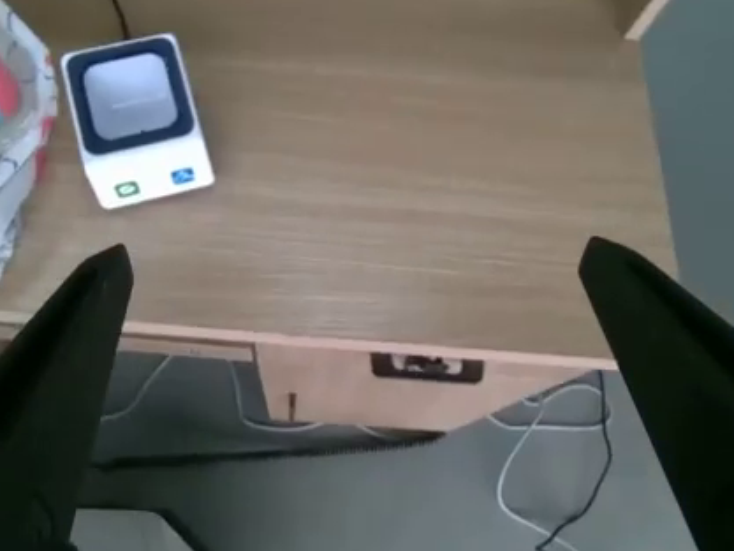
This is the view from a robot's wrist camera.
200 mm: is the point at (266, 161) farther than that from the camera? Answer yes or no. Yes.
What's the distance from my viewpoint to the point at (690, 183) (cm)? 147.8
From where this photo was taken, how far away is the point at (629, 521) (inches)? 45.1
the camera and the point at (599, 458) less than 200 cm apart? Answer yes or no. Yes.
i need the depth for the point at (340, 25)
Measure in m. 0.570
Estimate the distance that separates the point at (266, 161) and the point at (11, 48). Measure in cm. 21.8
